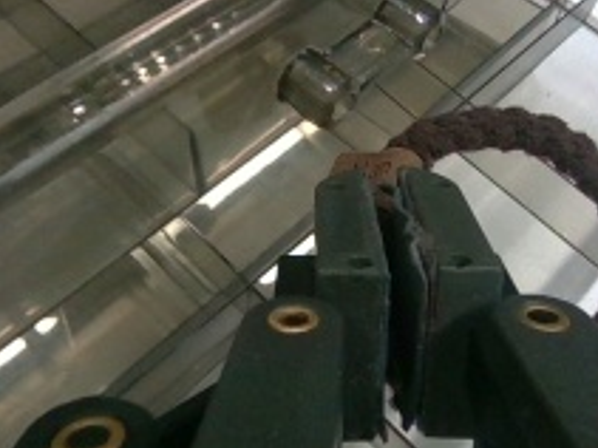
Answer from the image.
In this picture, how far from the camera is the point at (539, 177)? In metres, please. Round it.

0.20 m.

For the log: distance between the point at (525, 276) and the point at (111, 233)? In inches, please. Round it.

5 in.

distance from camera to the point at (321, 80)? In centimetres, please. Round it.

10 cm.

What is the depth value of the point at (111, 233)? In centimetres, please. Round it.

10 cm.

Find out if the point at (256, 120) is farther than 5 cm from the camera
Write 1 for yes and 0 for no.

1

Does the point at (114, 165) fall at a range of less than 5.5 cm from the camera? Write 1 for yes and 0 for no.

0

